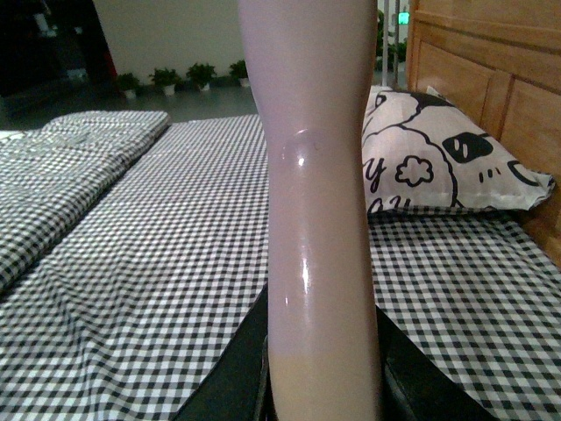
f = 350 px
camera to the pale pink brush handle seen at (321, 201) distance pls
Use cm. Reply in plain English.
From where the picture was taken, the pale pink brush handle seen at (321, 201) is about 7.9 centimeters away.
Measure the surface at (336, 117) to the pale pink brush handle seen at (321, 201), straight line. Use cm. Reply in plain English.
The 3D distance between the surface at (336, 117) and the pale pink brush handle seen at (321, 201) comes to 2.3 centimeters.
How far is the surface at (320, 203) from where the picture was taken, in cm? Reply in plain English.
The camera's distance to the surface at (320, 203) comes out to 7.8 centimeters.
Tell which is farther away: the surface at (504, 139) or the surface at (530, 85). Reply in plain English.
Comparing the surface at (530, 85) and the surface at (504, 139), the more distant object is the surface at (504, 139).
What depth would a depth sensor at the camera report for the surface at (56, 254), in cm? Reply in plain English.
The camera's distance to the surface at (56, 254) comes out to 76.6 centimeters.
